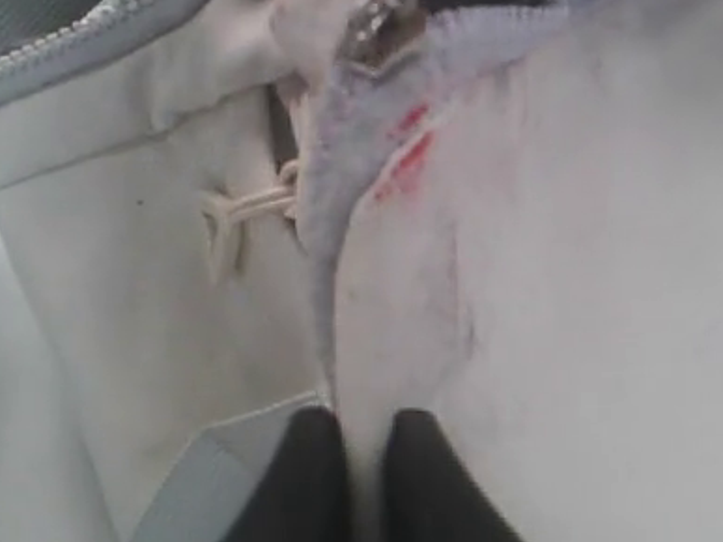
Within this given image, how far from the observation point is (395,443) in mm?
106

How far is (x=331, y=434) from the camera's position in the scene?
11.1cm

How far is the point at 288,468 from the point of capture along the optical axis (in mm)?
101

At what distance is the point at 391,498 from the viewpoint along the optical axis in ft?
0.320

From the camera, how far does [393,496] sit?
9.7 cm

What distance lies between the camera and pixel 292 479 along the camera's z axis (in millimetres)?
99
